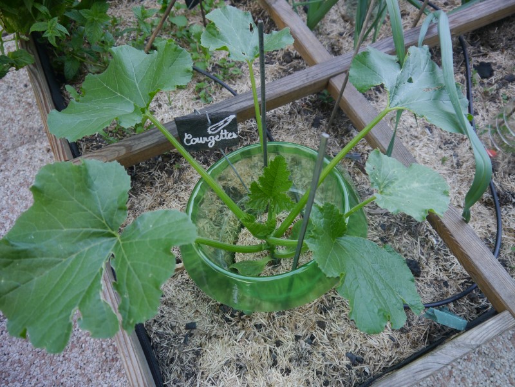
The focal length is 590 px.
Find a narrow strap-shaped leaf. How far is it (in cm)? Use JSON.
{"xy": [466, 126], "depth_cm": 93.5}
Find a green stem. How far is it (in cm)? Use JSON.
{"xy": [327, 171], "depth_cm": 92.2}
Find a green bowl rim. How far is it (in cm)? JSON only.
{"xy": [266, 277], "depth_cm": 88.3}
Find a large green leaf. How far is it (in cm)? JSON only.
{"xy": [123, 90], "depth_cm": 100.1}
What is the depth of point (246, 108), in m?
1.191
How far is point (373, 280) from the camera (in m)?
0.886
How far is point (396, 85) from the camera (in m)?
0.997
